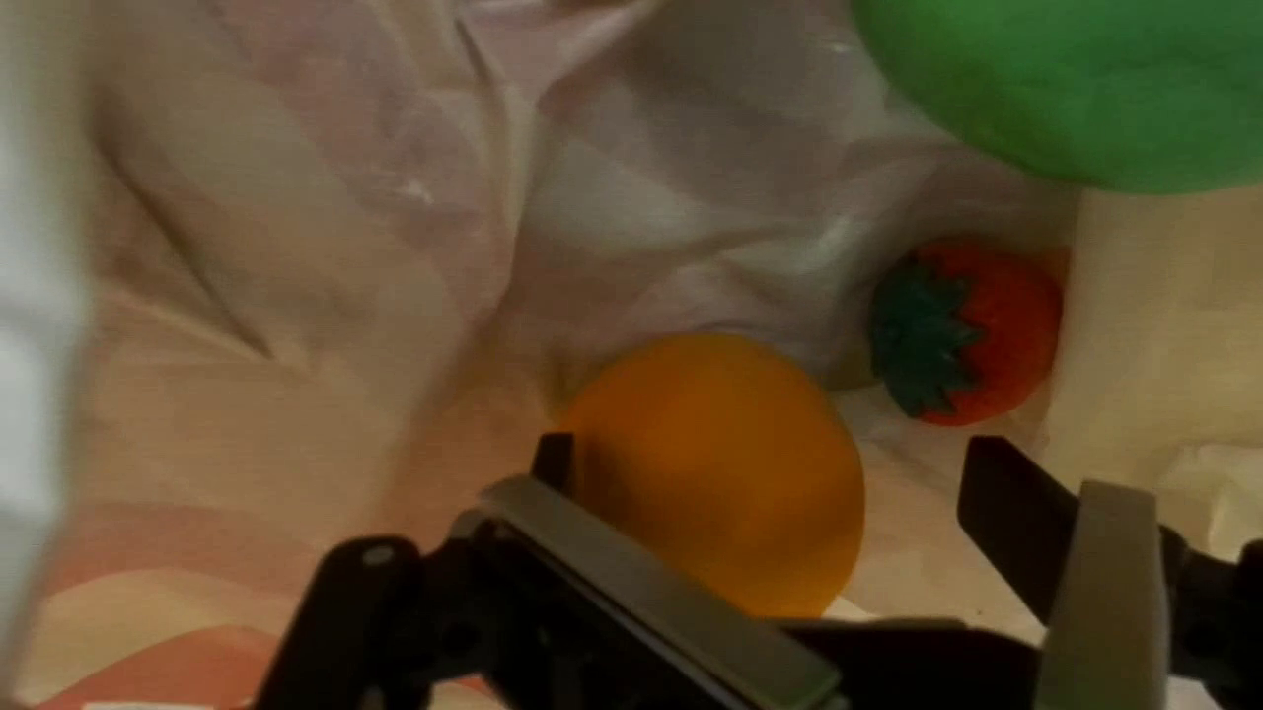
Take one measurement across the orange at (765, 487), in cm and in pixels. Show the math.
Physical size: about 7.2 cm
Endpoints: (594, 371), (859, 551)
Size in the image = sqrt((859 - 594)^2 + (551 - 371)^2) = 320 px
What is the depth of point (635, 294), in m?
0.16
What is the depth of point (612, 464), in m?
0.15
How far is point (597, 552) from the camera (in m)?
0.10
